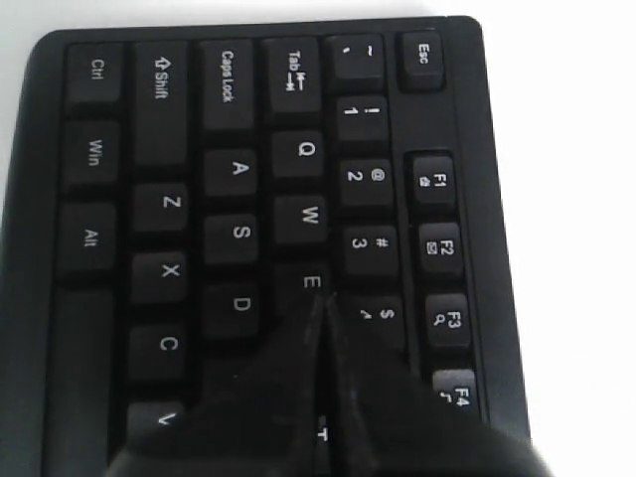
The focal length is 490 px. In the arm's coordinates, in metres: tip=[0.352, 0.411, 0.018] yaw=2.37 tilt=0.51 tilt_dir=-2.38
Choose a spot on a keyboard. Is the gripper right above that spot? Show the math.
Keyboard: pixel (209, 176)
Where the gripper would land: (321, 351)
Gap right in the picture ≈ -0.033 m
Gap up in the picture ≈ 0.048 m
Picture right, in the arm's axes = (cos(yaw), sin(yaw)) = (cos(2.37), sin(2.37)) = (-0.717, 0.697)
Picture up, in the arm's axes = (-sin(yaw), cos(yaw)) = (-0.697, -0.717)
Move = gap right * picture right + gap up * picture up = -0.033 * (-0.717, 0.697) + 0.048 * (-0.697, -0.717) = (-0.010, -0.057) m
Target = tip + move = (0.352, 0.411) + (-0.010, -0.057) = (0.342, 0.354) m
Length of the move = sqrt((-0.010)^2 + (-0.057)^2) = 0.058 m
Lined up (within 0.02 m)? 0.058 >= 0.02, so no
